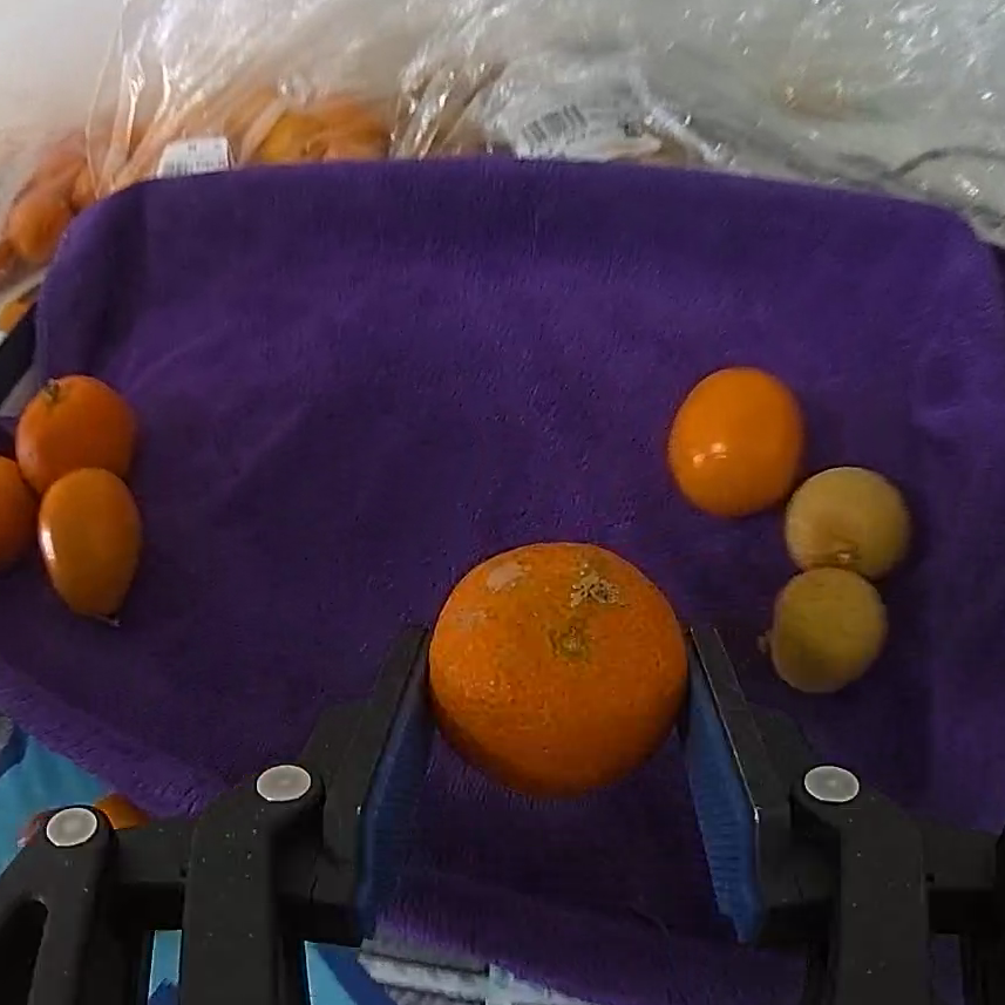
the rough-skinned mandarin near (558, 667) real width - 4 cm
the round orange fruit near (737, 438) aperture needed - 3 cm
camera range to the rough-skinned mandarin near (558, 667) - 10 cm
